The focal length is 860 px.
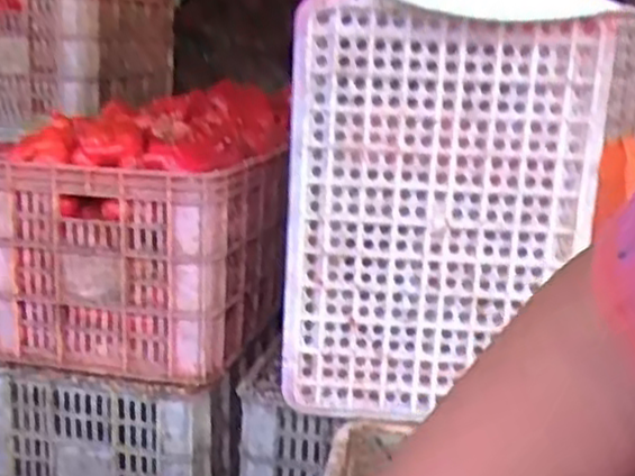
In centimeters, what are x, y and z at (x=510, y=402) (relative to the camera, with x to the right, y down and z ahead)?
(8.8, 7.5, 39.4)

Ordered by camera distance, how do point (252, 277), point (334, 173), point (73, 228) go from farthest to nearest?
point (252, 277) > point (73, 228) > point (334, 173)

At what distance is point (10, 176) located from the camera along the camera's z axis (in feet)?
3.516

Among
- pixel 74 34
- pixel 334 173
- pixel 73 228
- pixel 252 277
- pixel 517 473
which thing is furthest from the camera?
pixel 74 34

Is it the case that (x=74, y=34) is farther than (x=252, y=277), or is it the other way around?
(x=74, y=34)

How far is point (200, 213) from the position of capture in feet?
3.535

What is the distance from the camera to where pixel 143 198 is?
1.053 metres

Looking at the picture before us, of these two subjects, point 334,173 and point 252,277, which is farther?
point 252,277

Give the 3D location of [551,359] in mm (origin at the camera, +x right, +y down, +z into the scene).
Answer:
(105, 55, 391)

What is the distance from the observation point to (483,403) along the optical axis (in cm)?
40.1

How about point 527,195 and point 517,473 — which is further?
point 527,195

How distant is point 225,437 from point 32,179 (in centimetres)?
45.1

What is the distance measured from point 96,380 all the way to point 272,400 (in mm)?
239

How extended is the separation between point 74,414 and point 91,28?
653 mm

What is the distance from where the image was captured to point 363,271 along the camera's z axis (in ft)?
3.332

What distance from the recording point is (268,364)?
49.26 inches

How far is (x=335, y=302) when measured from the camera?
102.5 cm

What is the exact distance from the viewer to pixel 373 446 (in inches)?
40.53

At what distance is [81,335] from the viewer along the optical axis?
112.5 centimetres

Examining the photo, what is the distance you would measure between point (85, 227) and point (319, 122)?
349mm

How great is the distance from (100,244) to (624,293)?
2.760 feet

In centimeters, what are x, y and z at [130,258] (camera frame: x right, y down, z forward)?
(-24.0, 2.7, 109.3)

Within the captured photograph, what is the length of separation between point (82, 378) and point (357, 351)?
381 mm
